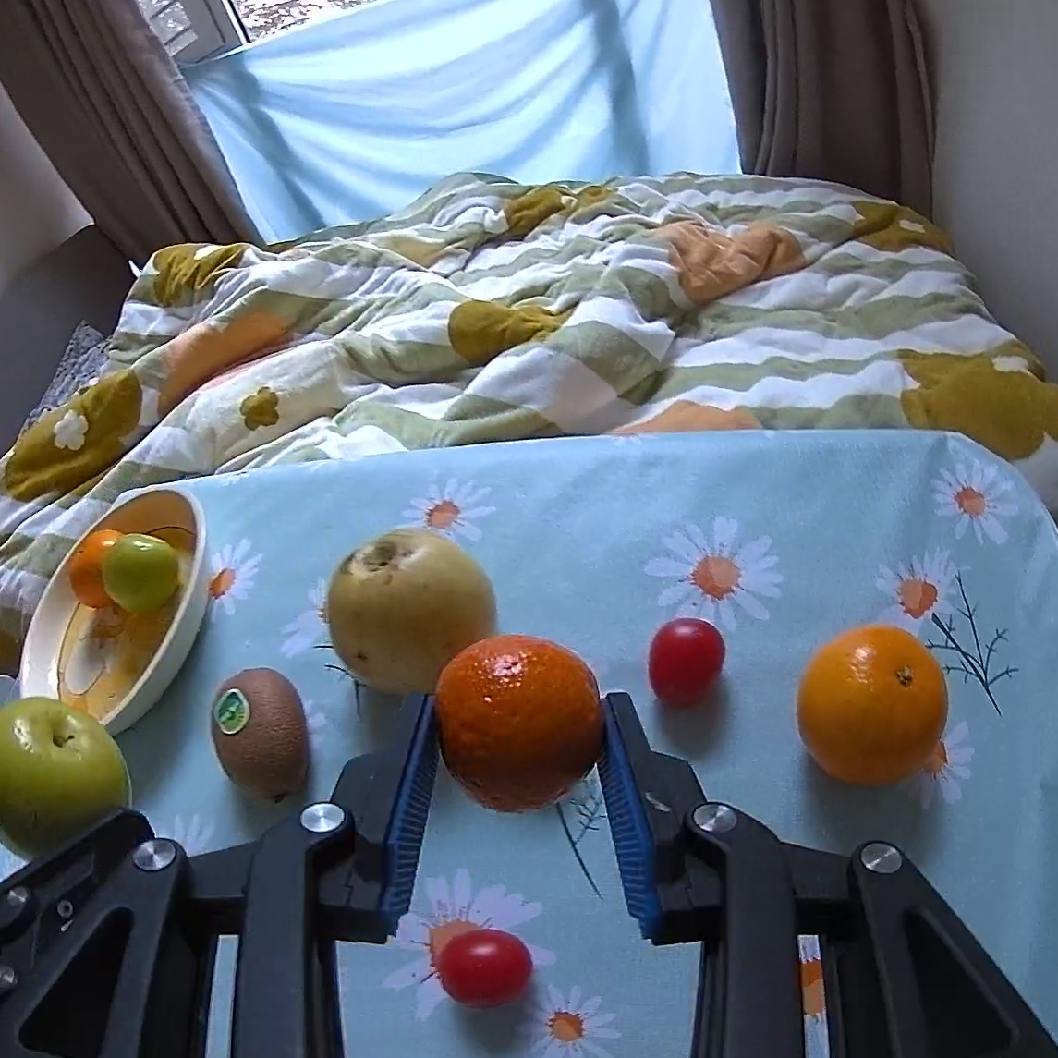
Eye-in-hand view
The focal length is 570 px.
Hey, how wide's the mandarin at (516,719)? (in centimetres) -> 3.2
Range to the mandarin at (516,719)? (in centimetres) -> 10.1
